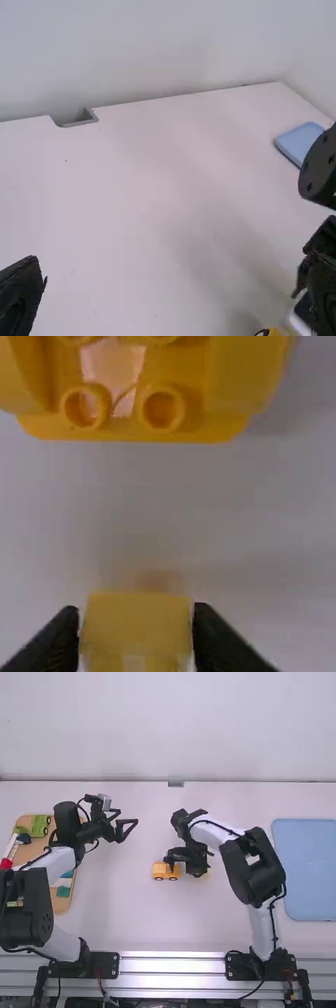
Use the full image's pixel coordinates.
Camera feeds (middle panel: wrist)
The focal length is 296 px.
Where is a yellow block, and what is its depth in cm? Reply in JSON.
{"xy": [136, 633], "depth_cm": 8.5}
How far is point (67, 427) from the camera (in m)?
0.060
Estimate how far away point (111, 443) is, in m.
0.085
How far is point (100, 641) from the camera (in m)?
0.084
